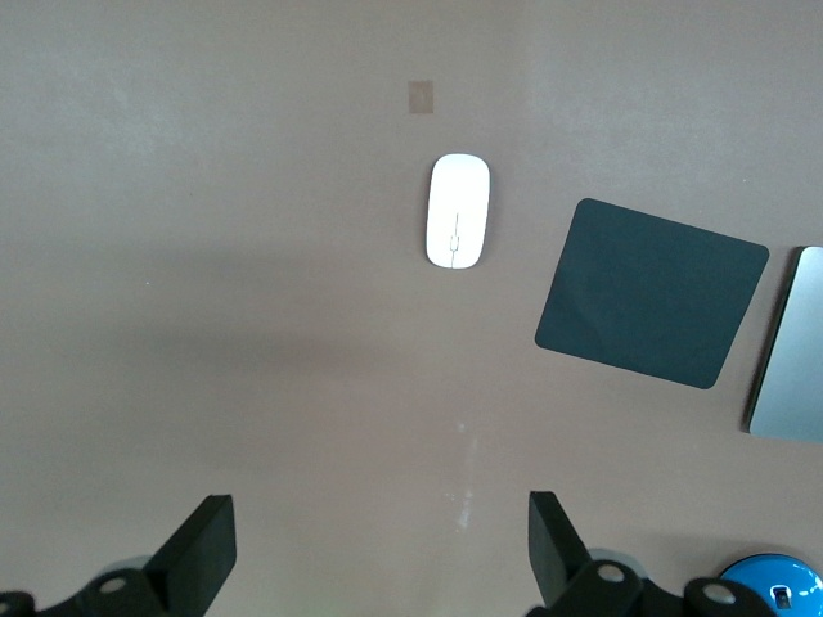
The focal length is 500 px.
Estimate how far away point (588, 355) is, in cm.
53.8
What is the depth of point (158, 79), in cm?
48.2
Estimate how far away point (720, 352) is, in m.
0.533
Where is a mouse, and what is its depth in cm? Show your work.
Pixel: (458, 193)
Edges: (453, 268), (462, 153)
Size in the image = sqrt((462 - 453)^2 + (268 - 153)^2) = 115 px
Actual size: about 11.4 cm
Distance = focal length * actual size / size in the image = 500 * 11.4 / 115 = 49.6 cm
